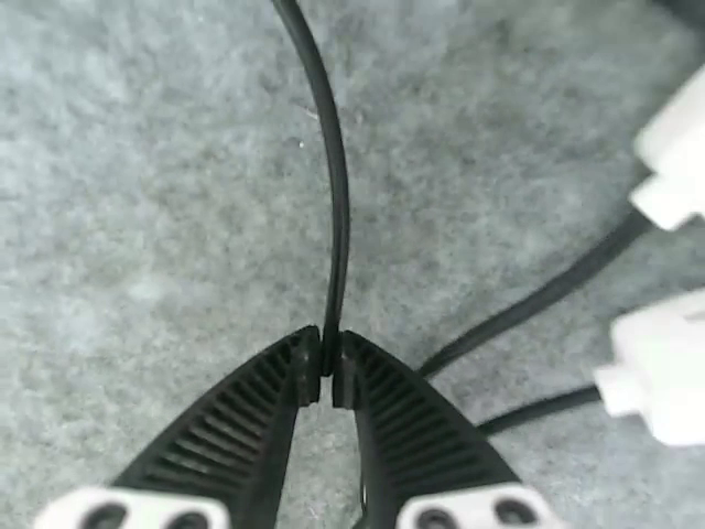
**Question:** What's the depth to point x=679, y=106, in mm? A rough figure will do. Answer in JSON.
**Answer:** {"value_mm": 102}

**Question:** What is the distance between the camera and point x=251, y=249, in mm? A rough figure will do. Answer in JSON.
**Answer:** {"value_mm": 120}

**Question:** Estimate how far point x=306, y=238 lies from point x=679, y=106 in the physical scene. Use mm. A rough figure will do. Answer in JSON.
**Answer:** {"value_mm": 84}

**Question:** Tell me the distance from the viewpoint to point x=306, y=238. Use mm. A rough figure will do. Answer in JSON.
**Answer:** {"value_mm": 119}

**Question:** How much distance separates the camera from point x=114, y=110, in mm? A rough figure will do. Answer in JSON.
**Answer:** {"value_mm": 107}

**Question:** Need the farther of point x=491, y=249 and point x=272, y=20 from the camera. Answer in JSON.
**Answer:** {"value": "point x=491, y=249"}

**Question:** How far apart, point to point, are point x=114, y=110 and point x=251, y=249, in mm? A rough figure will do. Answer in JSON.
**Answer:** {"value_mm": 42}

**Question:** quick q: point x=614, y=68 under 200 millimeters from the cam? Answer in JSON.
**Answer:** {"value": true}

